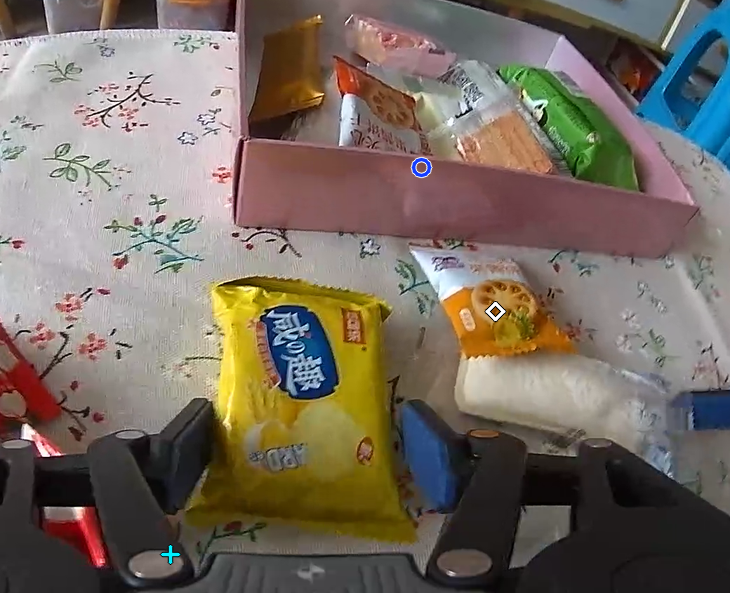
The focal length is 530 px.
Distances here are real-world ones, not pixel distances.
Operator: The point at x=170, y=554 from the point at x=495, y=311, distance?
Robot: 15.9 cm.
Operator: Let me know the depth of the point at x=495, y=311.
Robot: 19.8 cm.
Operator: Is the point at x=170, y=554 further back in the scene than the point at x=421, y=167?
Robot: No.
